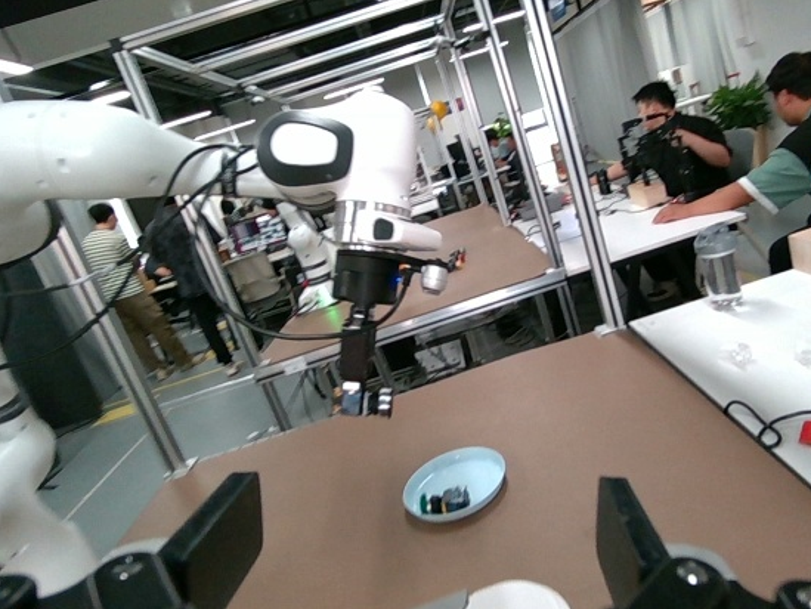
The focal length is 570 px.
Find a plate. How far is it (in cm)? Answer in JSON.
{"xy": [474, 469], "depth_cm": 101.9}
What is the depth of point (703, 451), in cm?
89.5
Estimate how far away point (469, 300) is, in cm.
210.4
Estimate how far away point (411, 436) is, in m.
1.23
